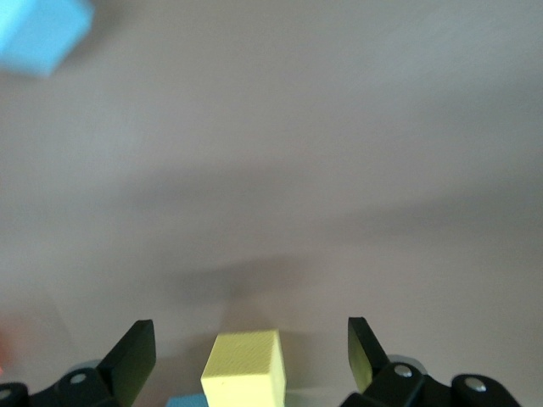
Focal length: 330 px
Operator: Distance of the yellow block at (244, 379) relative to the spot at (357, 111)? Tell me briefly.
Robot: Approximately 9.5 inches.
Operator: The yellow block at (244, 379) — depth? Answer in a sentence.
Robot: It's roughly 10.7 inches from the lens.
Operator: Please estimate how far the spot at (259, 263) lies from the spot at (501, 86). Tell me briefly.
Robot: Around 9.7 inches, point to point.
Operator: In this picture, how far from the camera is the spot at (501, 86)? Tell me briefly.
Robot: Around 9.9 inches.
Operator: Does the spot at (494, 292) lie beyond 20 inches of the camera? (yes/no)
Robot: no
Operator: Depth-wise, the spot at (357, 111) or the spot at (297, 299): which comes first? Answer in a sentence.
Robot: The spot at (357, 111) is closer.
